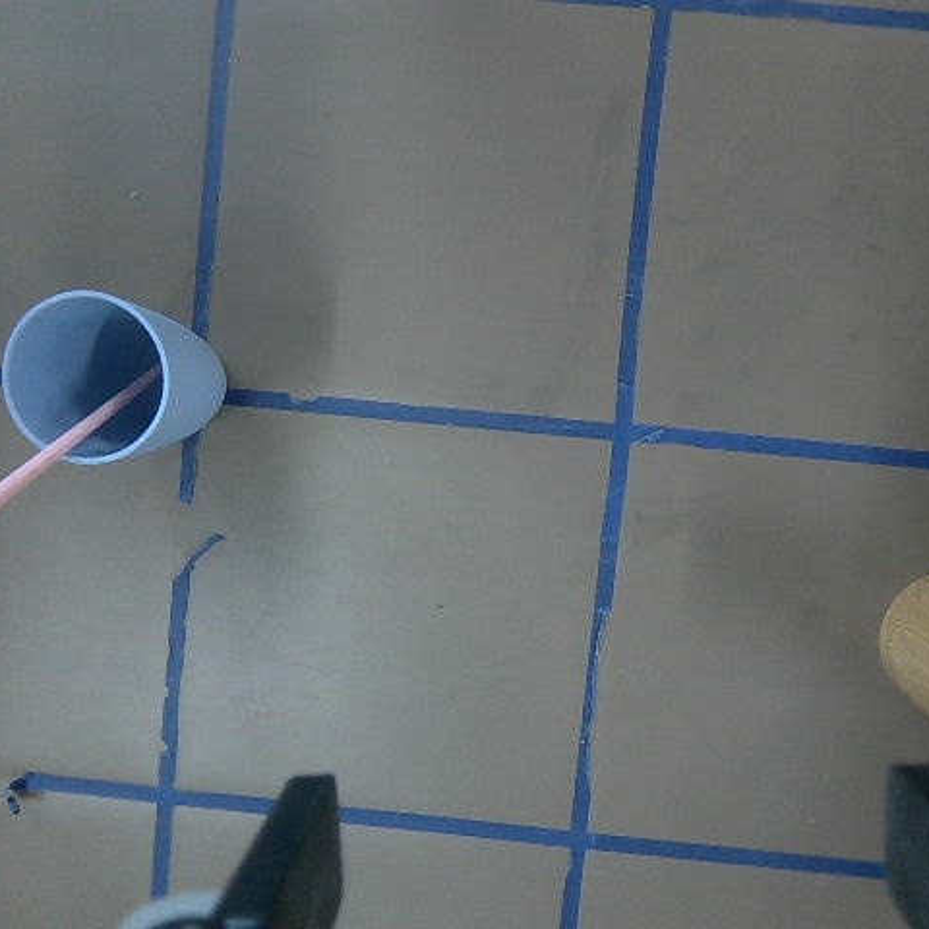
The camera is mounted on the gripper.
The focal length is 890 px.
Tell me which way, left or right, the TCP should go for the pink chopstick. left
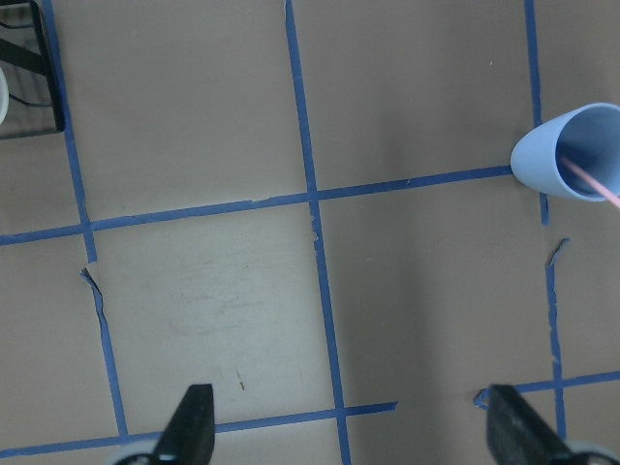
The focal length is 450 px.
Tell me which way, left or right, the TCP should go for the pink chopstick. right
